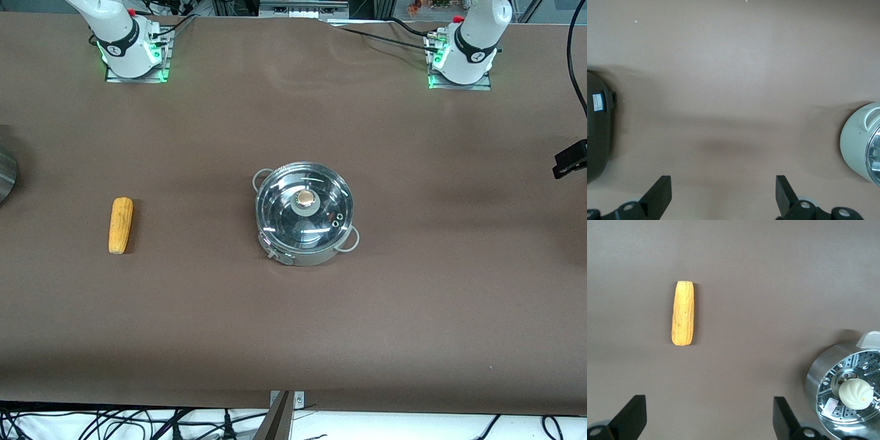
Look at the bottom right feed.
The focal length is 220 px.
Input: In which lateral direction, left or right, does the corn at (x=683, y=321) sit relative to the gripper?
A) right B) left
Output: B
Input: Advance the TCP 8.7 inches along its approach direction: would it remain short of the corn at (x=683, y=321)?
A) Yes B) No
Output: A
